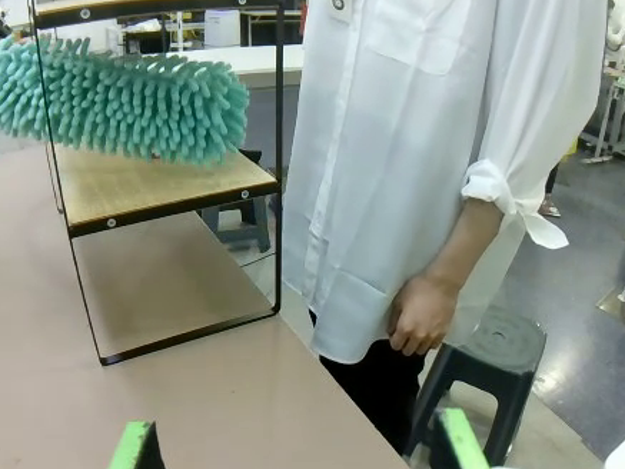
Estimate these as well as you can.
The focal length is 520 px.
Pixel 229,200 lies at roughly 480 mm from the camera.
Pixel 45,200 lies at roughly 821 mm from the camera.
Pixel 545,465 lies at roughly 1315 mm from the camera.
